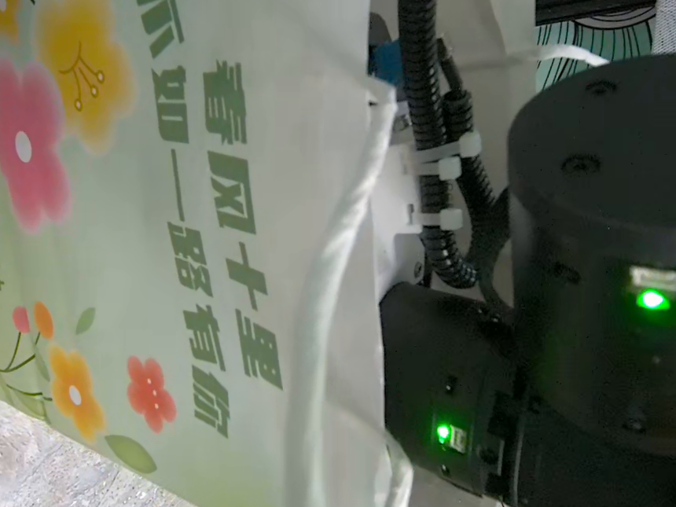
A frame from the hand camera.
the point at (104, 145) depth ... 17 cm
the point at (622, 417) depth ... 11 cm
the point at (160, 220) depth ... 16 cm
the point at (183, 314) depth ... 16 cm
